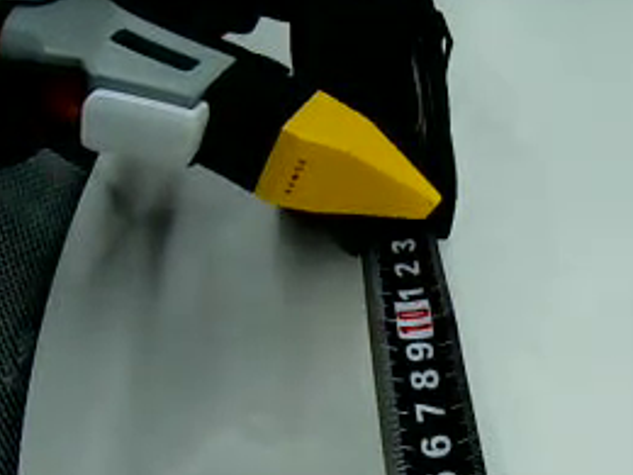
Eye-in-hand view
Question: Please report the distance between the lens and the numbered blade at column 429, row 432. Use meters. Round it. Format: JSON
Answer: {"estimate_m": 0.12}

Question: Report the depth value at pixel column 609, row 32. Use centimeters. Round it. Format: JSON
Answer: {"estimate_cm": 26}

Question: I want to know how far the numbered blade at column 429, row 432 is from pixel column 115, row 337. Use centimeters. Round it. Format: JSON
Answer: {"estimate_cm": 15}

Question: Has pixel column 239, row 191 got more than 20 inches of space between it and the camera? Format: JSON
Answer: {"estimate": false}

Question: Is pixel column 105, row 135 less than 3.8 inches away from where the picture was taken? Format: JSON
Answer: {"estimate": false}

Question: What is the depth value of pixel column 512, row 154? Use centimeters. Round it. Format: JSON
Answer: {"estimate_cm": 21}

